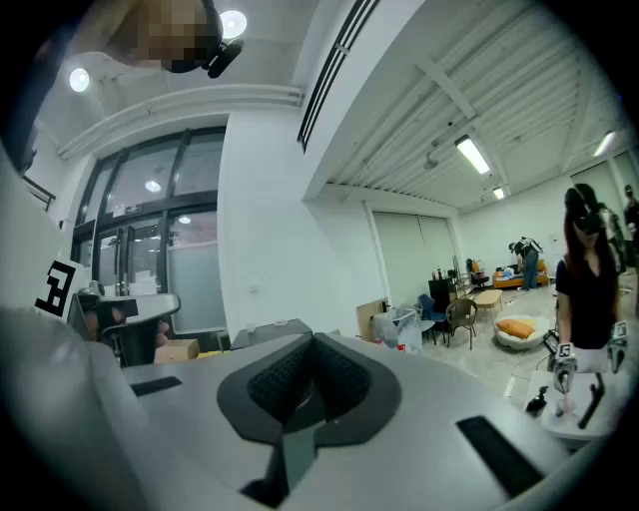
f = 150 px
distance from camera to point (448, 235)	372 cm
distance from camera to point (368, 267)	223 cm
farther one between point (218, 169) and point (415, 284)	Point (415, 284)
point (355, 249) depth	221 cm
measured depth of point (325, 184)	211 cm
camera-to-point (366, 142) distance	137 cm
